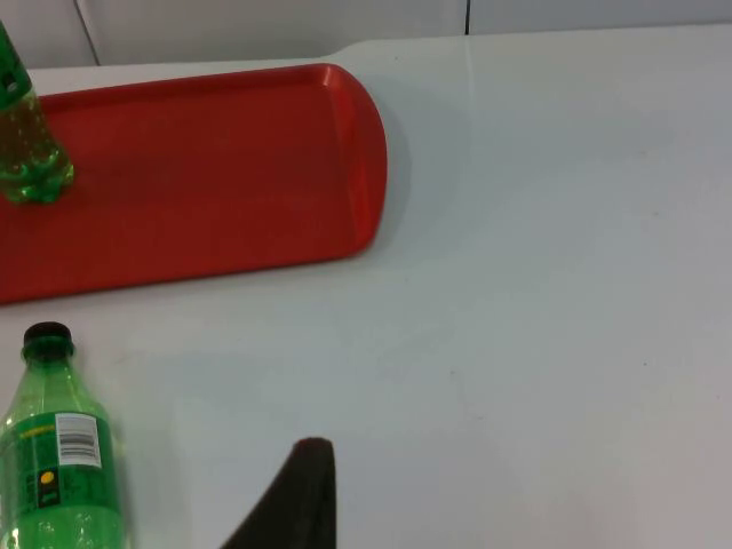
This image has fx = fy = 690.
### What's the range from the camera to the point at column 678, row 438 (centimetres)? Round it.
About 42 centimetres.

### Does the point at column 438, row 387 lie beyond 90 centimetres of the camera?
Nope

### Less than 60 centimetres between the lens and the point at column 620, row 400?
Yep

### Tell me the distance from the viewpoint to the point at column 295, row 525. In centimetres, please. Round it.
It's 8 centimetres away.

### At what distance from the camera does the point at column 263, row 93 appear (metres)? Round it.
About 0.67 metres from the camera.

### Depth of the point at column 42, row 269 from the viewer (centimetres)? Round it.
I'd say 54 centimetres.

